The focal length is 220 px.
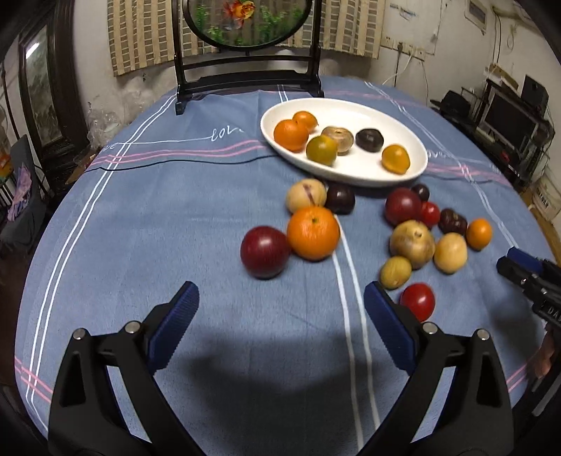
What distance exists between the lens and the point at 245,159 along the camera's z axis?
271 mm

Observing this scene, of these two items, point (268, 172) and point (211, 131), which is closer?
point (268, 172)

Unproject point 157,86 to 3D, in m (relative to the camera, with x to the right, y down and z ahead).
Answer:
(-0.704, -0.782, 0.906)

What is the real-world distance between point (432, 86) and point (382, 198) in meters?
1.43

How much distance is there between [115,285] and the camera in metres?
0.15

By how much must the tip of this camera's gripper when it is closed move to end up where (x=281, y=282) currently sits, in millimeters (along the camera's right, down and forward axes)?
(1, 13, 37)

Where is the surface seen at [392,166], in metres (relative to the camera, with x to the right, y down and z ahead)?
(0.146, -0.073, 0.249)

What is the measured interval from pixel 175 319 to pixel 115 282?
5.18 inches

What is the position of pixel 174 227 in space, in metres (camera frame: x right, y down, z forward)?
(-0.106, 0.005, 0.198)

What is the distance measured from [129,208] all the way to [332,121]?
34.8 cm

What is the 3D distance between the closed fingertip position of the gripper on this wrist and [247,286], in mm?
45

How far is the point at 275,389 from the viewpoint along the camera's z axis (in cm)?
11.2

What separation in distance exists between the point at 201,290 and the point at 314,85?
52.7 cm

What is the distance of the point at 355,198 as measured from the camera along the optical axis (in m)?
0.21

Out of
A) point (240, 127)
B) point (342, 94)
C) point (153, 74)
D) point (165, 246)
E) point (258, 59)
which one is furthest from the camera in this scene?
point (153, 74)

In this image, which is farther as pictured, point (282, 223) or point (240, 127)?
point (240, 127)

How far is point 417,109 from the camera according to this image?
46.2cm

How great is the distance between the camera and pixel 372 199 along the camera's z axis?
232mm

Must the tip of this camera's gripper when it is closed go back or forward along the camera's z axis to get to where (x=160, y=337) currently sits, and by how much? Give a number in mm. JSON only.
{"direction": "back", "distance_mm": 65}

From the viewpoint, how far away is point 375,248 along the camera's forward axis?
19.0cm

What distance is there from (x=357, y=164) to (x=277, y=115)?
152mm

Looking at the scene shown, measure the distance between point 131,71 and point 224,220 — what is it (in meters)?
1.32

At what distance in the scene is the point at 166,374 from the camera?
0.363 feet

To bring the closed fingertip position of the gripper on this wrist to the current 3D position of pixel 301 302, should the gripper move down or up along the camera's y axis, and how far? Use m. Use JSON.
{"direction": "down", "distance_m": 0.026}

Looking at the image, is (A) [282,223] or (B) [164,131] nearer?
(A) [282,223]

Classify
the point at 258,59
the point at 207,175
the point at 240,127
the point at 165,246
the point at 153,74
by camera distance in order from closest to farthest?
the point at 165,246 → the point at 207,175 → the point at 240,127 → the point at 258,59 → the point at 153,74

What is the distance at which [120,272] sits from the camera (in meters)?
0.16
